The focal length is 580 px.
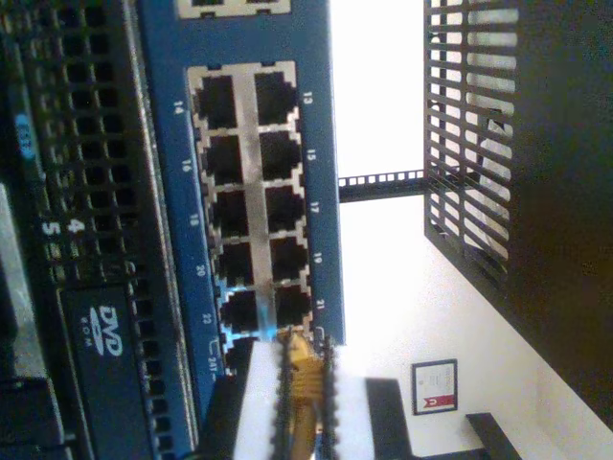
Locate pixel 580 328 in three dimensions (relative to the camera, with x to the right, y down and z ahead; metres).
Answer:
(0.148, 0.055, 0.325)

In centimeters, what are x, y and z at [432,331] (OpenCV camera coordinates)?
(56.1, 48.7, 276.1)

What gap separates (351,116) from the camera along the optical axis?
1.928 metres

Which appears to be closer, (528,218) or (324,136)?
(324,136)

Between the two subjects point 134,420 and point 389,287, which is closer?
point 134,420

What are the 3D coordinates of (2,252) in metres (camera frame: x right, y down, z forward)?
(-0.069, 0.005, 0.131)

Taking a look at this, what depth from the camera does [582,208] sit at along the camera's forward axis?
31.1cm

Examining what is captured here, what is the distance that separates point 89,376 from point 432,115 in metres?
0.449

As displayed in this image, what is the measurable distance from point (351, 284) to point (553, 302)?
2.275 metres

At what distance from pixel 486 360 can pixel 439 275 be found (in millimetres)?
556

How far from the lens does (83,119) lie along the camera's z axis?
0.128 meters

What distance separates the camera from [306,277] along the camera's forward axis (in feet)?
0.525

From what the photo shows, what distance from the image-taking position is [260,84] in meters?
0.142

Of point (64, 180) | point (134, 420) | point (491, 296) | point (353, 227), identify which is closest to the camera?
point (64, 180)

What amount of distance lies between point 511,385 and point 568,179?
2863 mm

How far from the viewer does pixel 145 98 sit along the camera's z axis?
132 mm

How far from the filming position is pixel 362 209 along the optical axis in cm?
249.0

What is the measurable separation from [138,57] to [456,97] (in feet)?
1.266

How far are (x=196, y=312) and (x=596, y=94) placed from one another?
0.233 metres

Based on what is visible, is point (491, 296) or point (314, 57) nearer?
point (314, 57)

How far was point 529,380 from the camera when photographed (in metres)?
2.927

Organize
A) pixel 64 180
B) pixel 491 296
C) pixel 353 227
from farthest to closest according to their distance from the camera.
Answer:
pixel 353 227, pixel 491 296, pixel 64 180

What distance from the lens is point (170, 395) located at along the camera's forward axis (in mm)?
153
